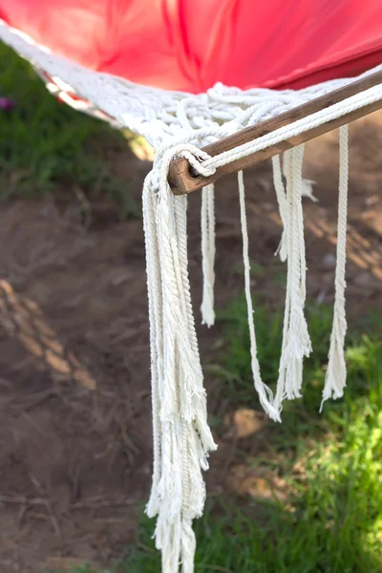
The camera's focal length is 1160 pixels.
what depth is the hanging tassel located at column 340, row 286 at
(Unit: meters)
Looks like 1.403 m.

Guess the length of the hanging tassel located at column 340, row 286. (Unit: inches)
Estimated 13.4 in.

